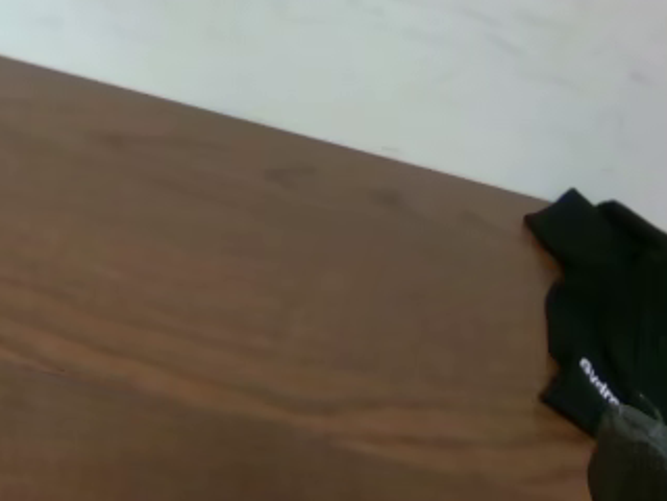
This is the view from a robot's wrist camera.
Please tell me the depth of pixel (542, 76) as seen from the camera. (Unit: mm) Around 587 mm.
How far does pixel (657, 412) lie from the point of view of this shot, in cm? It's about 40.7 cm away.
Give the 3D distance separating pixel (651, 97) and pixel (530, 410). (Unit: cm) Just about 33.6 cm.
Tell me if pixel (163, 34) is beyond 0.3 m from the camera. Yes
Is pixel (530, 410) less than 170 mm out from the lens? No
